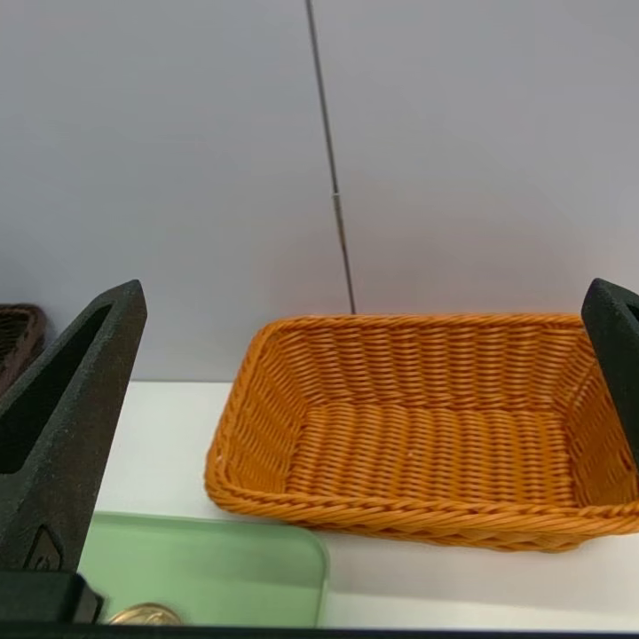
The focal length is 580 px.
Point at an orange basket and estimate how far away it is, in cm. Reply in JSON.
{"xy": [420, 427], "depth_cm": 50.7}
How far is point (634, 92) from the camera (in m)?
0.365
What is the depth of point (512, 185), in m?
0.418
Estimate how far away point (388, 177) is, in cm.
42.9
